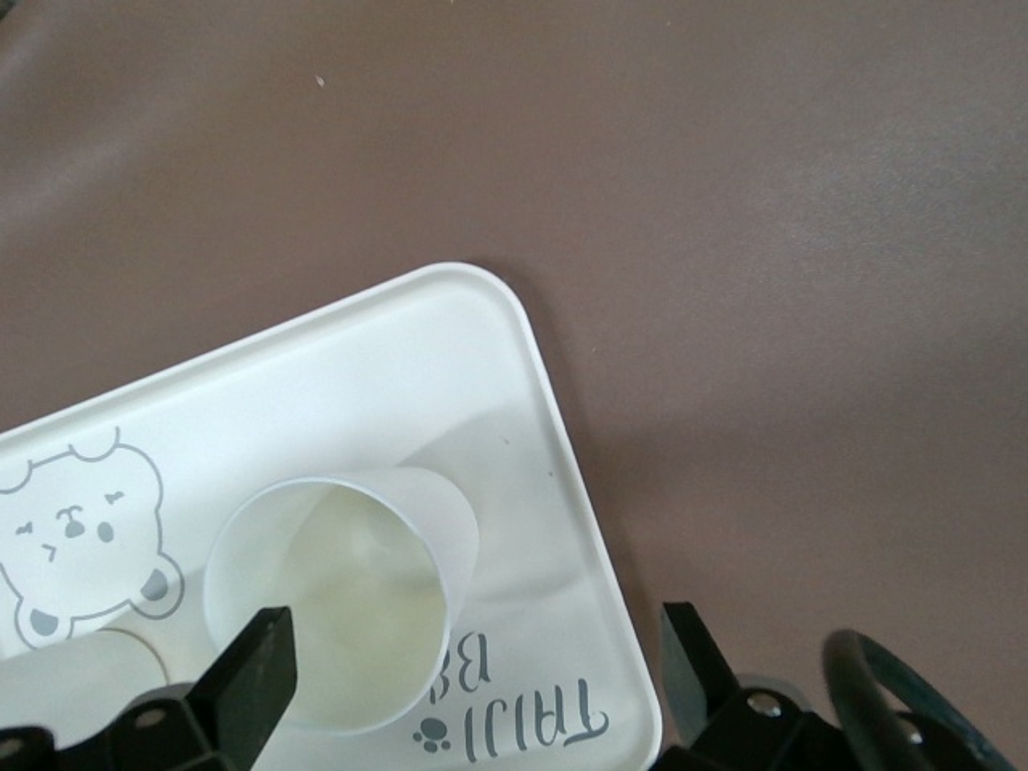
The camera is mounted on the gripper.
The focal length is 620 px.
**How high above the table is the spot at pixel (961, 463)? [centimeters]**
About 0.0 cm

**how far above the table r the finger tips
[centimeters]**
About 9.2 cm

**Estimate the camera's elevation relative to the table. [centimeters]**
About 25.0 cm

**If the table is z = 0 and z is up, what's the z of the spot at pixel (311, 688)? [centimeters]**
About 7.9 cm

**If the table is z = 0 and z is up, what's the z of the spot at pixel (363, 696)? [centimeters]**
About 7.6 cm

